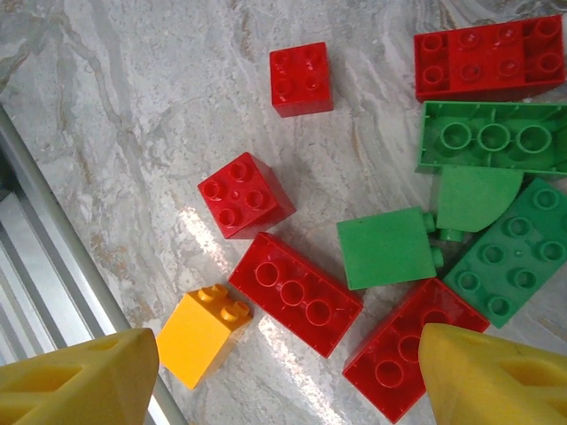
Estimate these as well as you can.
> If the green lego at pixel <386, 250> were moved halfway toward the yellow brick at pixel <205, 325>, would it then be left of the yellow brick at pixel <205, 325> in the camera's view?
No
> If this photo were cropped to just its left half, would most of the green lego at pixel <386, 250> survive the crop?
No
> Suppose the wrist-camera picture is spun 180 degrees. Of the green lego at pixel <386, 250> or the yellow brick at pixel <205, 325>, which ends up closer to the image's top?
The yellow brick
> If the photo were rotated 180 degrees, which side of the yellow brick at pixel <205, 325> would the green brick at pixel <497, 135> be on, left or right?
Left
